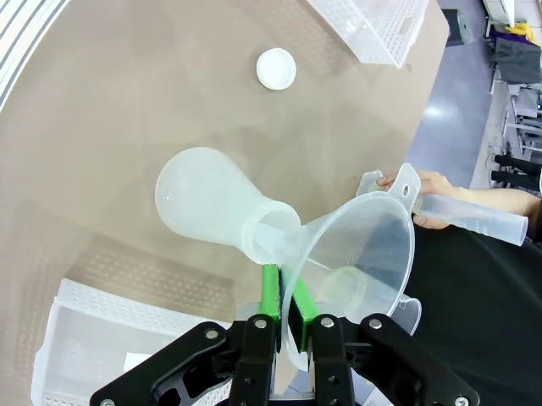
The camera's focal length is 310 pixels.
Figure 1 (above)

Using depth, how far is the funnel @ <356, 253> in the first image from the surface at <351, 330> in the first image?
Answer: 0.087 m.
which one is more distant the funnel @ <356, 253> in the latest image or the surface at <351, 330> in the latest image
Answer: The funnel @ <356, 253> in the latest image.
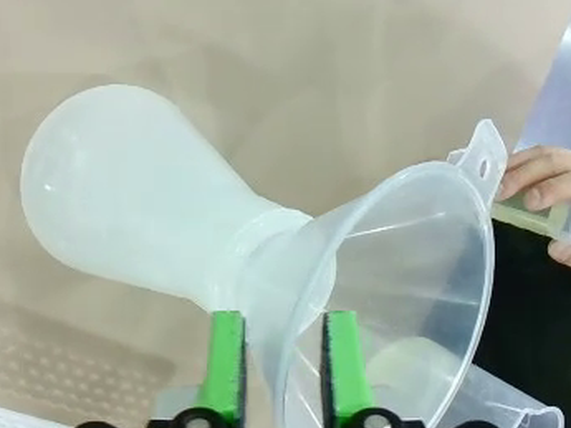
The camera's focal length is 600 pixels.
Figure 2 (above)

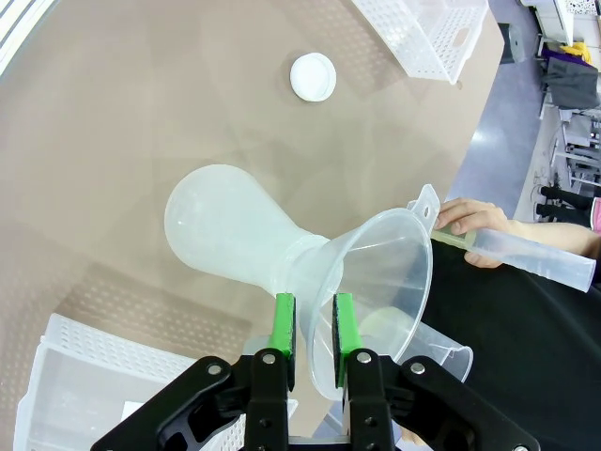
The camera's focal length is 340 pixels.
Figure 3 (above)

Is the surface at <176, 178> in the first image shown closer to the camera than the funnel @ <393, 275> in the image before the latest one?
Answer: No.
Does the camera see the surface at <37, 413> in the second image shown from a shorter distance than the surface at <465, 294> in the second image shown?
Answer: No.
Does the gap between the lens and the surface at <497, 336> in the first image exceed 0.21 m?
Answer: Yes.
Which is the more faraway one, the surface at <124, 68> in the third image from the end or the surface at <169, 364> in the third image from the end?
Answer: The surface at <124, 68> in the third image from the end.
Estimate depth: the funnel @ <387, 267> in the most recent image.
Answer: 0.188 m.
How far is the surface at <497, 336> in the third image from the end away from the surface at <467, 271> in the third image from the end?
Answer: 0.124 m.
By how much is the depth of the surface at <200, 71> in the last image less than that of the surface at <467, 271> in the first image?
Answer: 0.149 m.
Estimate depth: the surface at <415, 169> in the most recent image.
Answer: 0.487 m.
